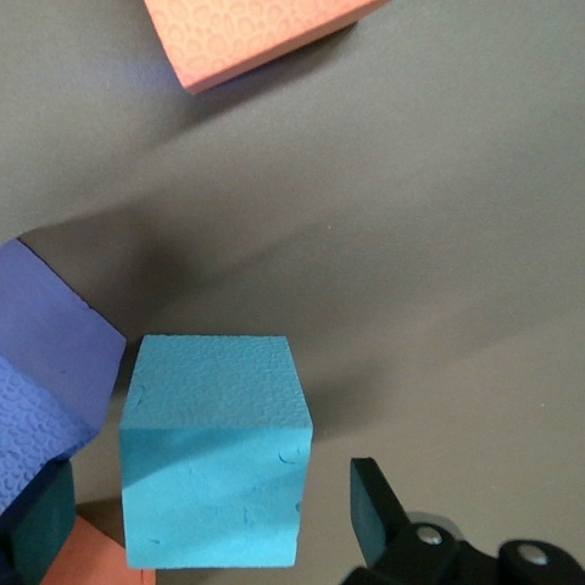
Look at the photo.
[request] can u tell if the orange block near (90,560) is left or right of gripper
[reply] left
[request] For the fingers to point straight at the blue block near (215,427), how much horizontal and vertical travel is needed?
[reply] 2 mm right and 23 mm up
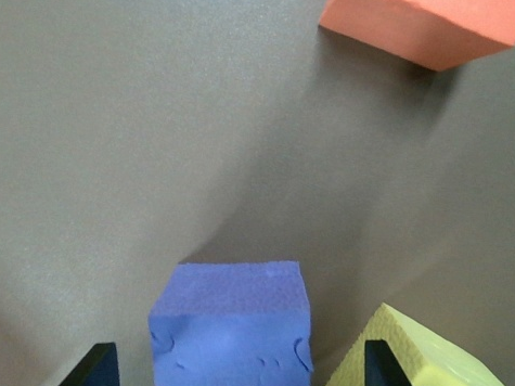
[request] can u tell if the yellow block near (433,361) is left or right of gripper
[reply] right
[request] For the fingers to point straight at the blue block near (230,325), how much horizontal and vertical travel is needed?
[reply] 4 mm left and 14 mm up
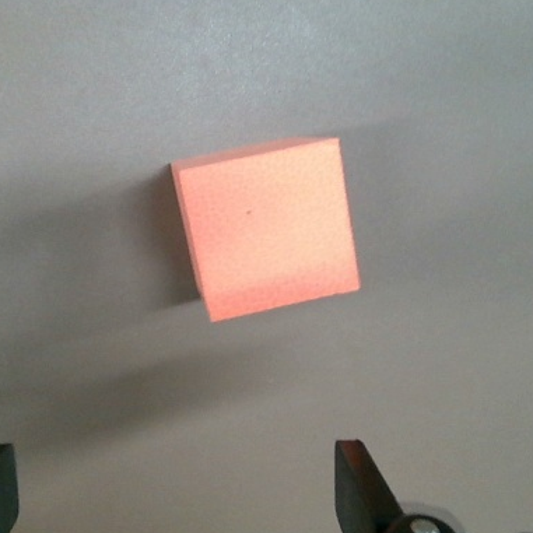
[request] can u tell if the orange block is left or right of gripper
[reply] right
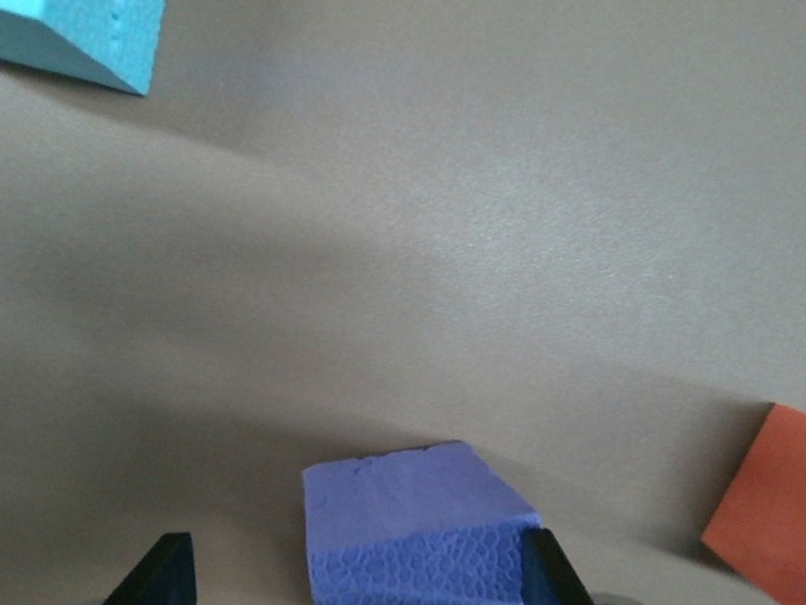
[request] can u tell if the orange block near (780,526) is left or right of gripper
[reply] right
